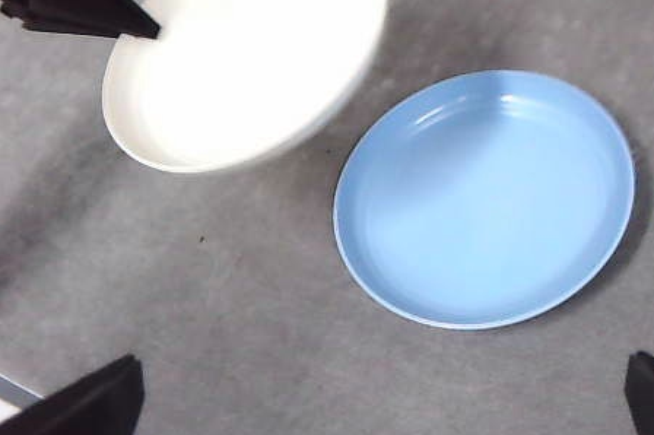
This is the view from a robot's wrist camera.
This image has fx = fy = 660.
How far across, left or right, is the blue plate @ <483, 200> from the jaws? 0.068 metres to the right
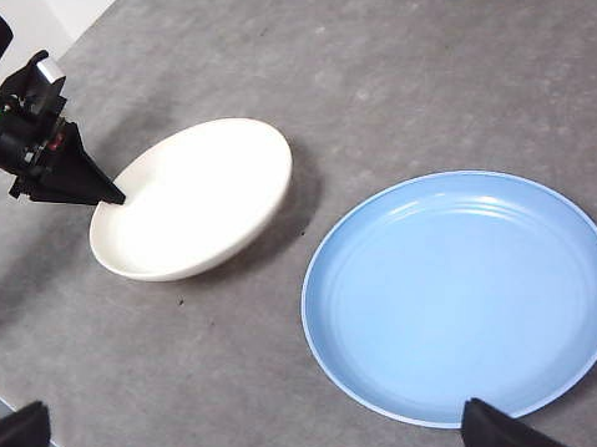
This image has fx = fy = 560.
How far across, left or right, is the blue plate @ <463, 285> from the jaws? 0.144 metres to the right
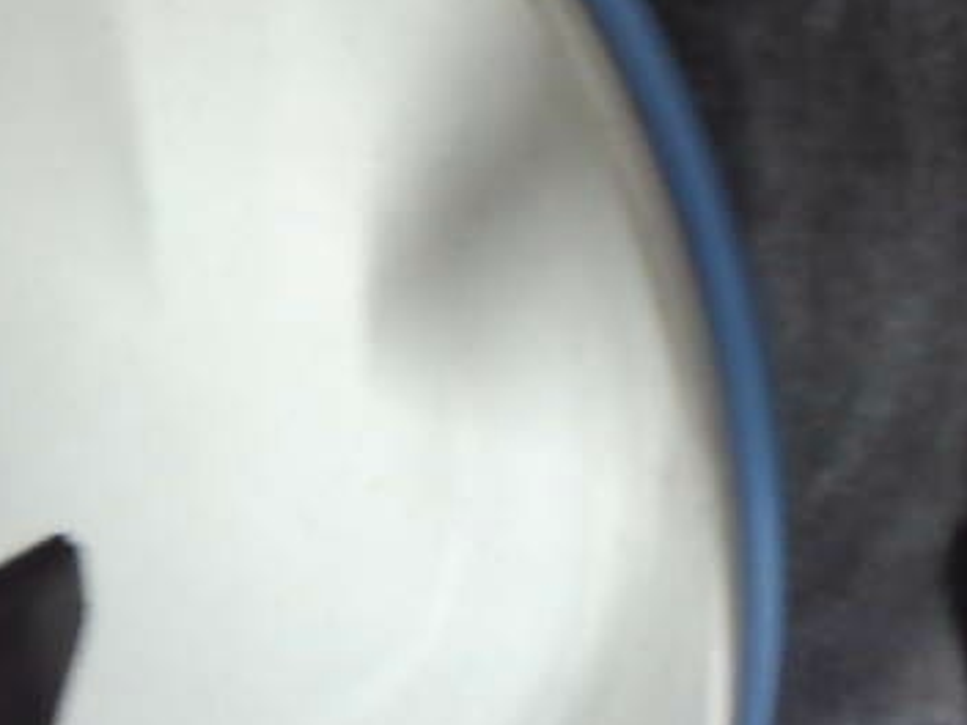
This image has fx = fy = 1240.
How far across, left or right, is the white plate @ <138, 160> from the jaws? 0.050 metres to the left
